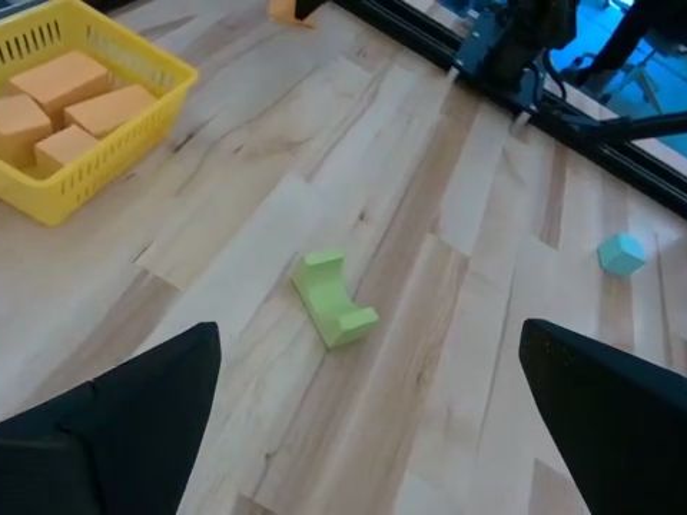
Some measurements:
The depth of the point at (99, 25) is 13 inches.
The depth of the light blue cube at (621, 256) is 19 inches.
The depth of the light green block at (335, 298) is 13 inches.
